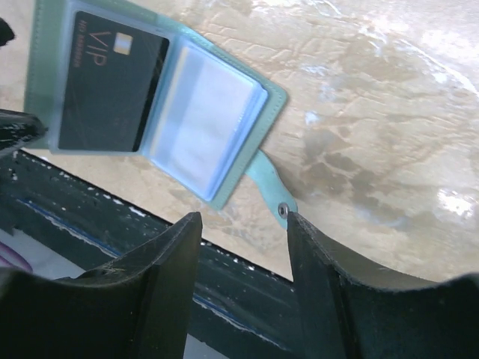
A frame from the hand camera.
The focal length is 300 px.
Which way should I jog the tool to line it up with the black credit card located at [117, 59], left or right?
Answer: Left for the black credit card located at [117, 59].
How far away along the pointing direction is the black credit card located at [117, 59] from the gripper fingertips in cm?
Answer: The black credit card located at [117, 59]: 9.0 centimeters.
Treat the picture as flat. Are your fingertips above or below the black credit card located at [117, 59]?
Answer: The fingertips appear below the black credit card located at [117, 59] in the picture.
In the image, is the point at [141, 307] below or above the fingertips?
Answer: In the image, the point at [141, 307] is below the fingertips.
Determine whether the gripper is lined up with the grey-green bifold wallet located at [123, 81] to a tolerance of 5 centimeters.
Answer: No.
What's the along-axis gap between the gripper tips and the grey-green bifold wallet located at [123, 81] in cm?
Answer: It's 8.9 centimeters.
